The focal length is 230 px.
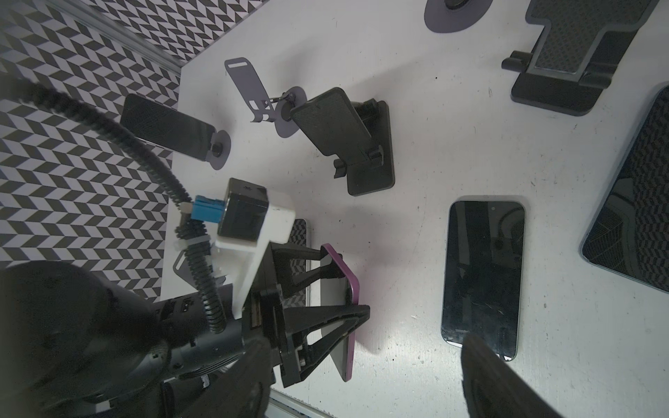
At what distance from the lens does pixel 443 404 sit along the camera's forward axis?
0.835 ft

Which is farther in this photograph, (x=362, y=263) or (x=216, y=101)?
(x=216, y=101)

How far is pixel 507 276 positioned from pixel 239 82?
424 millimetres

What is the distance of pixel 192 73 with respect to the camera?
64.4 centimetres

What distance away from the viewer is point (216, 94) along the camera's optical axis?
564 millimetres

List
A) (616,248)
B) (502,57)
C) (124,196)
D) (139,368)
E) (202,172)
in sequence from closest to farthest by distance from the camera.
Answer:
(139,368)
(616,248)
(502,57)
(202,172)
(124,196)

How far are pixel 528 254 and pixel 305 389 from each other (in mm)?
344

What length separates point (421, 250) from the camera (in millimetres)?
280

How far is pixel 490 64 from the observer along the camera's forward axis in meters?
0.26

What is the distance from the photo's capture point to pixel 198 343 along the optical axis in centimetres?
16.9

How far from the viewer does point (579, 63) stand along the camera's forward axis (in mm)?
166

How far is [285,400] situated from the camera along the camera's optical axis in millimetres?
366

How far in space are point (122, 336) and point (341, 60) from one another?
0.40 meters

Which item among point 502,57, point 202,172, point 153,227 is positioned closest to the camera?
point 502,57

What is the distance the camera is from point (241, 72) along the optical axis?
0.33 m

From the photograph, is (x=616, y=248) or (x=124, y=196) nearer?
(x=616, y=248)

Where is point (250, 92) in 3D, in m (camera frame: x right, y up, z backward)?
(-0.166, 0.186, -0.355)

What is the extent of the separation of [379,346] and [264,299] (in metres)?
0.17

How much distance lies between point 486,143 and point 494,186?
0.05 m

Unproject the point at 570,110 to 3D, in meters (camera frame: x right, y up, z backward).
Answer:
(0.197, 0.098, -0.217)

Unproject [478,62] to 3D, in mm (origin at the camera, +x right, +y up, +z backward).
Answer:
(138, 173, -269)

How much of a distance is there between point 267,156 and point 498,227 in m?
0.40
